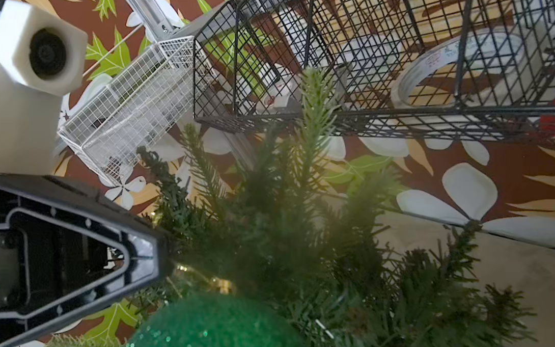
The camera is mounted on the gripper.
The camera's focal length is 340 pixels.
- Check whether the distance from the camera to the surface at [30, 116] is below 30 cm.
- Yes
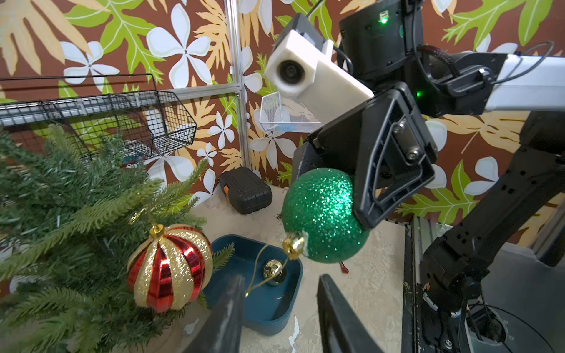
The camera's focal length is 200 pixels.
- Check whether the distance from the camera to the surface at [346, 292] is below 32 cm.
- No
